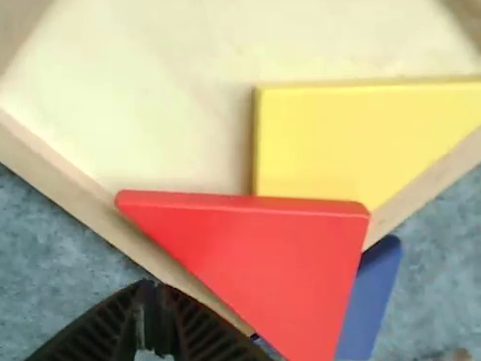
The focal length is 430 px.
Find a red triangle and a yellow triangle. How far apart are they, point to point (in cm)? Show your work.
Red triangle: at (279, 258), depth ~ 12.2 cm
Yellow triangle: at (356, 142), depth ~ 11.4 cm
Offset in the image plane ~ 3.6 cm
Depth offset = 12.2 - 11.4 = 0.8 cm
Distance = sqrt(offset in the image plane**2 + depth offset**2) = sqrt(3.6**2 + 0.8**2) = 3.7 cm
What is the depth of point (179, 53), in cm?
11.2
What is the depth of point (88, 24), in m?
0.11
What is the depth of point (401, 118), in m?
0.11
